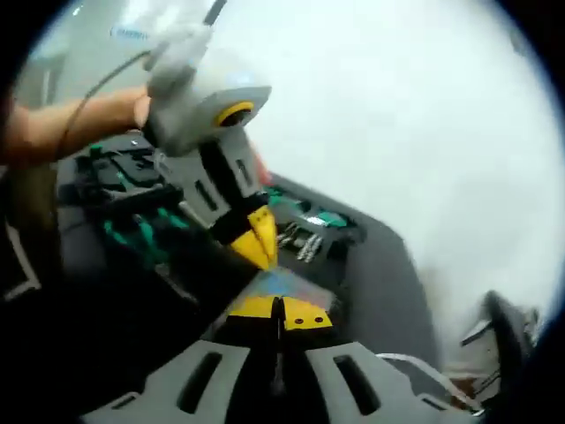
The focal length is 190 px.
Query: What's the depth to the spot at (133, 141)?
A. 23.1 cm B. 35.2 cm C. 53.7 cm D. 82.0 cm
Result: C
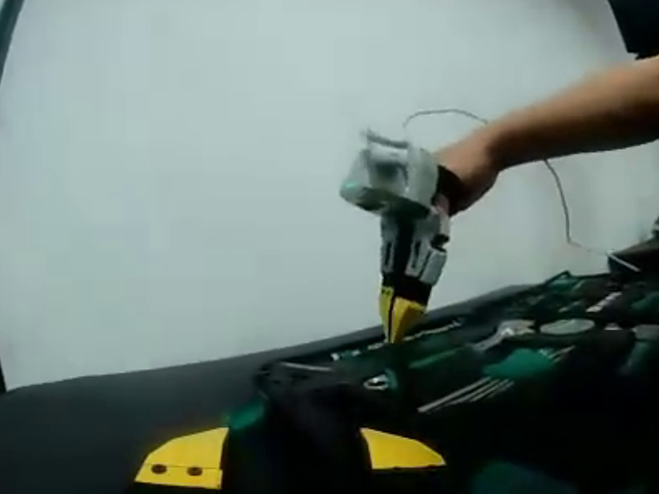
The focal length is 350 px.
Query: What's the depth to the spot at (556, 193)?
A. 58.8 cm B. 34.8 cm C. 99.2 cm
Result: C
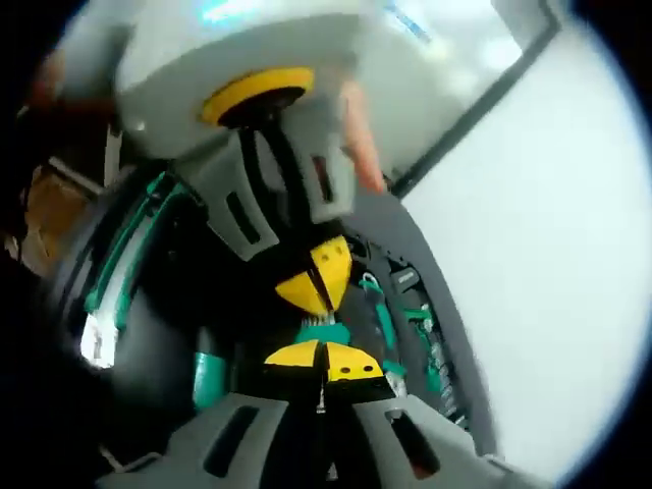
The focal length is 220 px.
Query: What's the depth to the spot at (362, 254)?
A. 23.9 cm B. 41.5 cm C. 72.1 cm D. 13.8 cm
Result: A
